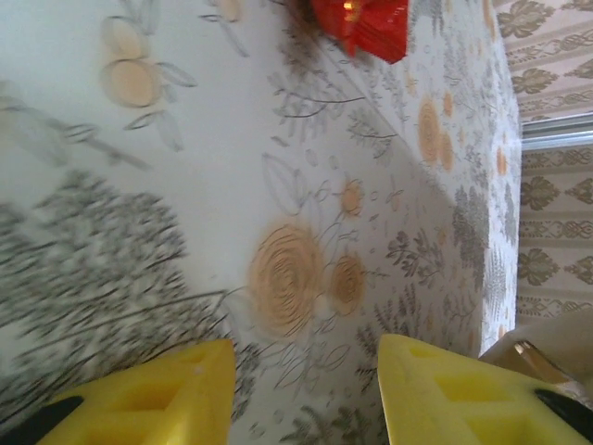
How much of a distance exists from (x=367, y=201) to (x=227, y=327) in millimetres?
97

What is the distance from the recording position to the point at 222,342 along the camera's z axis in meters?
0.09

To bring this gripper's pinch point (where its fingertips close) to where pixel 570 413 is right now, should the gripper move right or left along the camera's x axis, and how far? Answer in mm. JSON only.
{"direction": "right", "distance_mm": 41}

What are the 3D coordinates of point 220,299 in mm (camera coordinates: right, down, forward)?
(-23, 22, 104)

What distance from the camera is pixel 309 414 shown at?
138mm

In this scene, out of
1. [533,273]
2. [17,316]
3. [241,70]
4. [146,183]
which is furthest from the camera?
[533,273]

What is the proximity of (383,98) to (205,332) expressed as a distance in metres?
0.15

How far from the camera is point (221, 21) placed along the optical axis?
0.10 metres

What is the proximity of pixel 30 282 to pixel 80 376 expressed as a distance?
23 mm

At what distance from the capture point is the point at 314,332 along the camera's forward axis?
14.1 cm

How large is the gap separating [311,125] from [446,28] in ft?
0.70

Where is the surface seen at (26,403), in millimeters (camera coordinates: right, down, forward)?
(-51, 34, 67)

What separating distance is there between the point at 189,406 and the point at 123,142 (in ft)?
0.19

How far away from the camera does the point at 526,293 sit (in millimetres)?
637

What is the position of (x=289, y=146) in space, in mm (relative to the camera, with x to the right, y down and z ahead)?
(-4, -27, 129)

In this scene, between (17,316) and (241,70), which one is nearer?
(17,316)

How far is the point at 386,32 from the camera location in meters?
0.15

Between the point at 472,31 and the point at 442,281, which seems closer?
the point at 442,281

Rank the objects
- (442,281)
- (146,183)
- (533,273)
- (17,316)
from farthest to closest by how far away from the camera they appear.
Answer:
(533,273)
(442,281)
(146,183)
(17,316)

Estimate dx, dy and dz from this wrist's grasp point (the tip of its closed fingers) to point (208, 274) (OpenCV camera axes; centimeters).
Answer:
(-2.7, -2.0, 0.7)

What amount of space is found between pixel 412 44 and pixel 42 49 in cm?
21.2

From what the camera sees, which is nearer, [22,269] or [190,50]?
[22,269]

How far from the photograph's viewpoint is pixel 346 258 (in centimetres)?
16.0

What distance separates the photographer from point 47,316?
7.0 cm

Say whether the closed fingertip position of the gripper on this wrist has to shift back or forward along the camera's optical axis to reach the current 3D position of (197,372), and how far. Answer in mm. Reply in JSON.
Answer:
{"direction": "back", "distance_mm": 21}

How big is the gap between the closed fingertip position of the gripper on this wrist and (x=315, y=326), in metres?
0.05

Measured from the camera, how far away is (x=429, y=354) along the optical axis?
0.258ft
